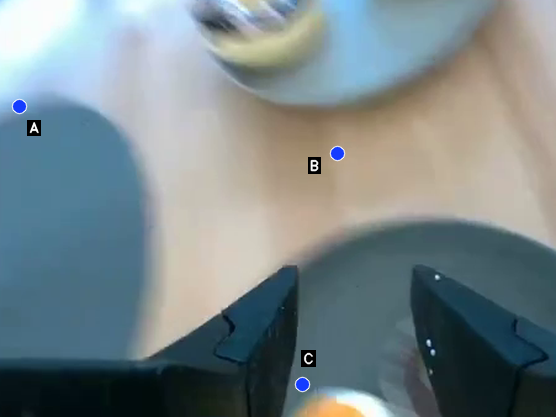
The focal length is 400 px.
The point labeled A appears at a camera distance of 43.1 cm.
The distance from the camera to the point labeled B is 25.6 cm.
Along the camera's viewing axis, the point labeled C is 20.2 cm out.
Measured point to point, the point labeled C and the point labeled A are 40.4 cm apart.
